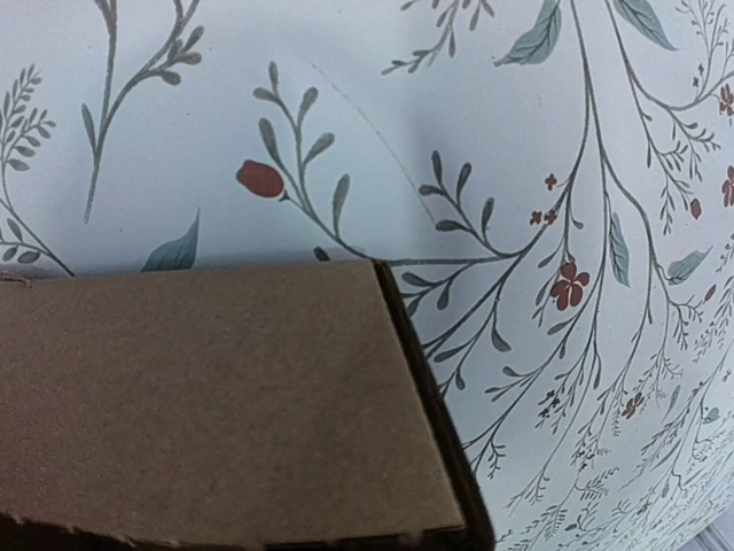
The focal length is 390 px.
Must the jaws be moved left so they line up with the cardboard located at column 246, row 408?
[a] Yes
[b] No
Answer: a
